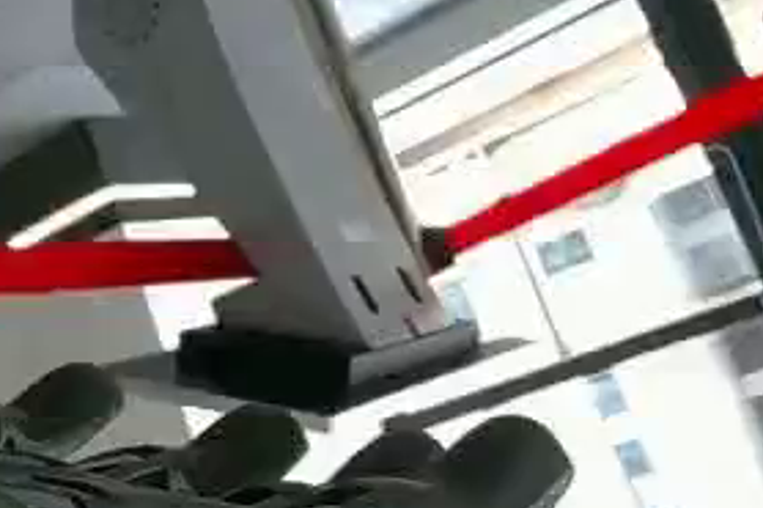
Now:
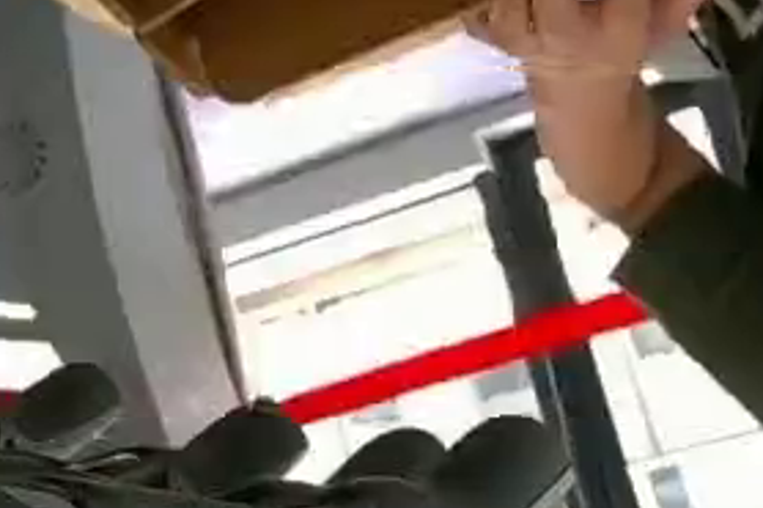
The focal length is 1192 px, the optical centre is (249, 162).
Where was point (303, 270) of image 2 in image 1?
[464, 113]
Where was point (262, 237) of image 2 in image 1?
[413, 82]
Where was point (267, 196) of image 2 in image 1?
[412, 39]
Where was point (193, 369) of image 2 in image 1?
[344, 202]
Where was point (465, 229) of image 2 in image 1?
[629, 45]
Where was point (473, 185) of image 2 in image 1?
out of view
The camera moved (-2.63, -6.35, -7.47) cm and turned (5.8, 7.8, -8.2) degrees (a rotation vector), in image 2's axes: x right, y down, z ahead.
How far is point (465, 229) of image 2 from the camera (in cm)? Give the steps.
Match in image 1: (629, 45)
Lens distortion: small
Without the rotation = (629, 45) rotated by (-5.8, -7.8, 8.2) degrees = (460, 210)
Parallax in y = 210 − 229 = -19 px
Pixels from centre = 210 − 162 = 48 px
Depth = (focal length × move down − pixels from centre × move ahead) / parallax = (1192 × (-6.35) − 48 × (-7.47)) / (-19) = (-7569.2 − (-358.56)) / (-19) = -7210.64 / (-19) = 379.5 cm
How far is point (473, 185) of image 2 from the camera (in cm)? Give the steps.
Match in image 1: out of view, so can't triangulate
Estimated depth ≈ 350.6 cm
